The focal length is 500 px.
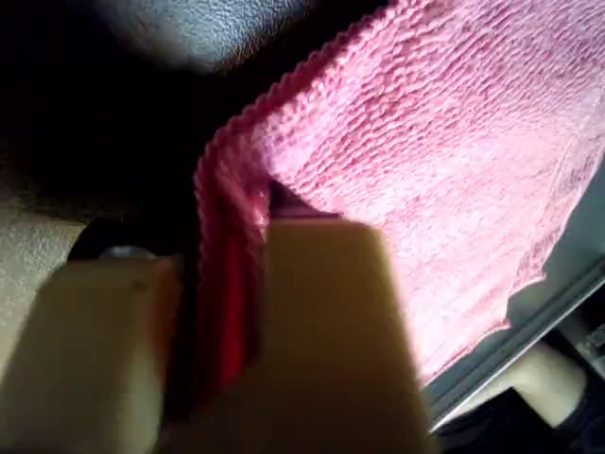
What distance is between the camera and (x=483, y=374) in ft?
1.967

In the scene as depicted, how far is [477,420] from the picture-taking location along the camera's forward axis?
916 mm

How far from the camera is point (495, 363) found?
23.81 inches

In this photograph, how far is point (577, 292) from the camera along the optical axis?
0.633 metres

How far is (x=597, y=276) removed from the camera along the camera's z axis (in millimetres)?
637
